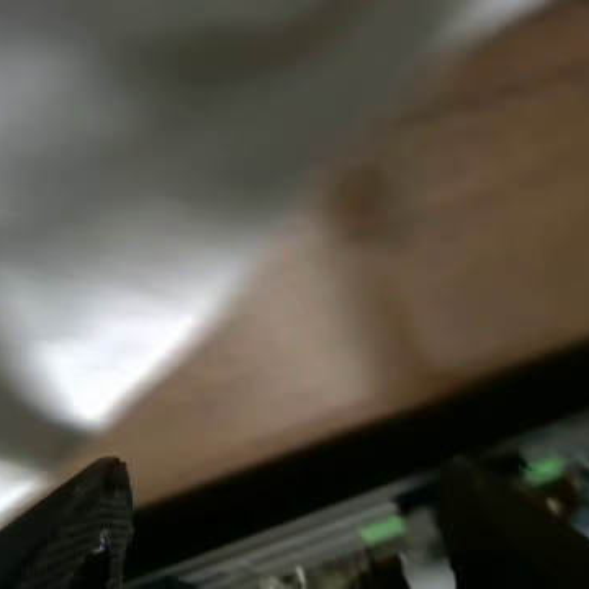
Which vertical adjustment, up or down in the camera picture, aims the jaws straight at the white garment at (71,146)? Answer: up
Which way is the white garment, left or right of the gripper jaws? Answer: left
